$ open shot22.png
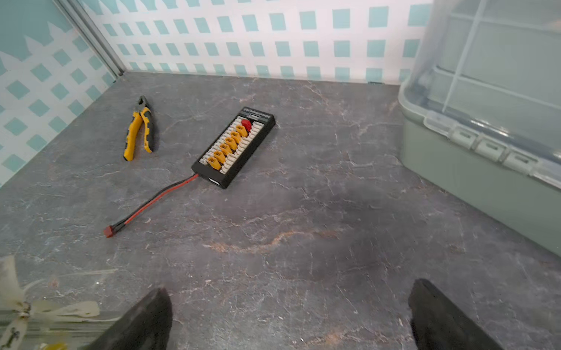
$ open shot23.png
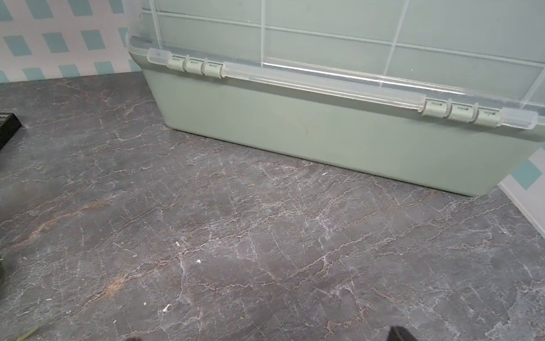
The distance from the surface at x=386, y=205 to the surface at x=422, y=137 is 8 centimeters.
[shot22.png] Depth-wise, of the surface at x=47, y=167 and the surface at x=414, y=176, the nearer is the surface at x=414, y=176.
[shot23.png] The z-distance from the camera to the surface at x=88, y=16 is 48 centimeters.
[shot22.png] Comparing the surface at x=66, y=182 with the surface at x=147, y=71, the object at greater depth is the surface at x=147, y=71.
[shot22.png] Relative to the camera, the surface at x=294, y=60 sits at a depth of 52 centimeters.
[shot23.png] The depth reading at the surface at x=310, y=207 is 32 centimeters.
